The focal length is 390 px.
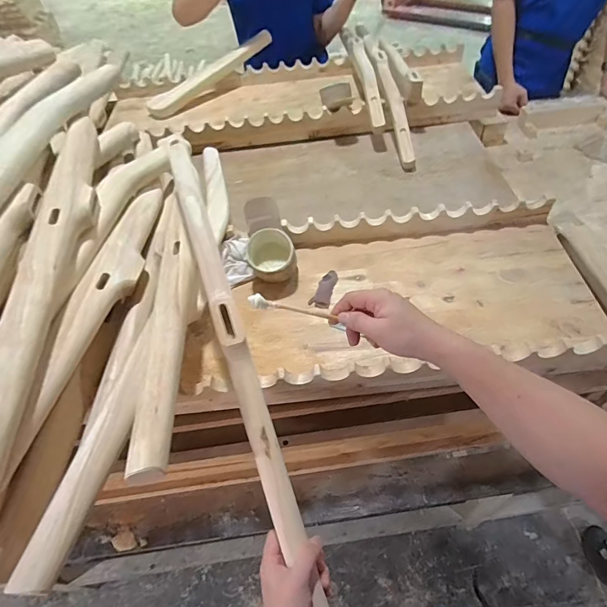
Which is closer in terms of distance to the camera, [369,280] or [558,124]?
[369,280]

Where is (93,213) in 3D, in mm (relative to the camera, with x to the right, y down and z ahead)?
(-292, -121, 618)

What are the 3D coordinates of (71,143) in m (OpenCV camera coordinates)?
(-0.344, -0.236, 0.677)

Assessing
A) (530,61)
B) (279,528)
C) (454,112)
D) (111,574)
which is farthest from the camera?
(530,61)

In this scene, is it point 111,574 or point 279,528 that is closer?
point 279,528

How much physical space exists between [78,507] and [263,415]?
0.679 feet

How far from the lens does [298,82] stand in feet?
4.151

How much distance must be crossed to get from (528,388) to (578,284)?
0.397 metres

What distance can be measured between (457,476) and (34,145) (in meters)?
0.847

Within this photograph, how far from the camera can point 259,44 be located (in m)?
1.286

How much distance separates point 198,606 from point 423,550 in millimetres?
727

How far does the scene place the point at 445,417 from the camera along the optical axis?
60.0cm

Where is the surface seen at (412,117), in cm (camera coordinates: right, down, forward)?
(29.0, -46.3, 102.2)

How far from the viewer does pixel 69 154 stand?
65.9 centimetres

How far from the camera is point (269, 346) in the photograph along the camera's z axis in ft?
2.046

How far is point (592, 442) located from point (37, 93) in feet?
2.992

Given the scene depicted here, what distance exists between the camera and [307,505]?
0.614 metres

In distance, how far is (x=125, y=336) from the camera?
22.91 inches

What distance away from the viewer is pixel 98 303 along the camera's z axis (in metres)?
0.560

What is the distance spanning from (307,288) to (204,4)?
38.93 inches

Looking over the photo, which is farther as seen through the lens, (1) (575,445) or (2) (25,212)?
(2) (25,212)

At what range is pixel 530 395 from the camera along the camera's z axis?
0.329 m

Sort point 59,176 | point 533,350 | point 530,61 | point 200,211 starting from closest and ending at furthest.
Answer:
point 533,350, point 200,211, point 59,176, point 530,61
